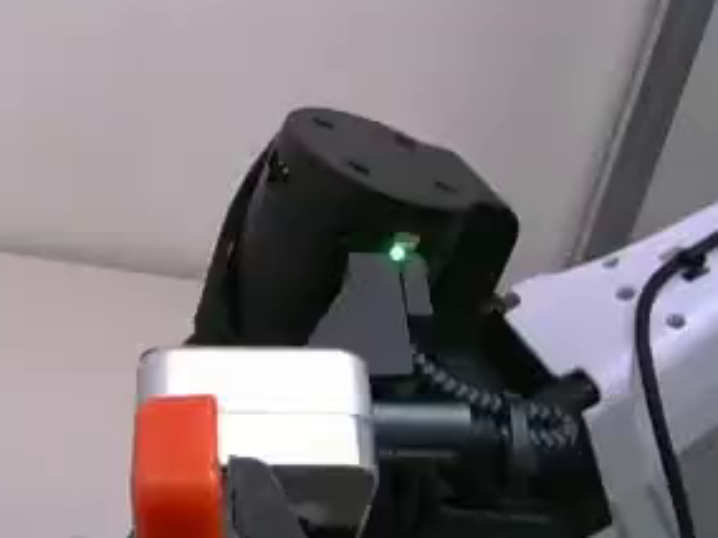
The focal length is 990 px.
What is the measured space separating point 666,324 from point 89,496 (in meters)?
0.54

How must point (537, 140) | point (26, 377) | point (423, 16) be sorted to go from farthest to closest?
point (537, 140)
point (423, 16)
point (26, 377)

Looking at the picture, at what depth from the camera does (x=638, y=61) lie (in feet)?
3.08

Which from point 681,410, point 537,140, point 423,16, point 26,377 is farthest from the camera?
point 537,140

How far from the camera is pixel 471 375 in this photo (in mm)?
322

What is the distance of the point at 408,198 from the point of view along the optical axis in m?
0.26

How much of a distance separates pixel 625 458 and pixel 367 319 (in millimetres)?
114

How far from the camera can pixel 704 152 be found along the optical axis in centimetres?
98.5

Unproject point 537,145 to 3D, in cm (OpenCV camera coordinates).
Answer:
(17.1, -12.3, 99.5)

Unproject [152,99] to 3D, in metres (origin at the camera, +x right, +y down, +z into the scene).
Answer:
(-0.202, -0.166, 0.946)

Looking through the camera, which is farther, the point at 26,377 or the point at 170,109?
the point at 170,109

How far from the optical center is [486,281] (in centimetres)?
30.0

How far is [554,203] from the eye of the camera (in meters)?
1.03

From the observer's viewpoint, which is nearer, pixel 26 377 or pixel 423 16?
pixel 26 377

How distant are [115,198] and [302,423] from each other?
86.5cm

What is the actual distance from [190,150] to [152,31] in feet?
0.42

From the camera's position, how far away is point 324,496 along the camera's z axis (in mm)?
184

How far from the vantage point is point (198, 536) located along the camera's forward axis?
0.07 metres

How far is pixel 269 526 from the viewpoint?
81 mm

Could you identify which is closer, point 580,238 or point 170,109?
point 170,109

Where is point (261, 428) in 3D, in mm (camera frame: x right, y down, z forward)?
(-17, 27, 172)

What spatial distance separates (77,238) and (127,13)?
0.26m

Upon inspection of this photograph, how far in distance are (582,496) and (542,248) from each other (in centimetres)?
75.4
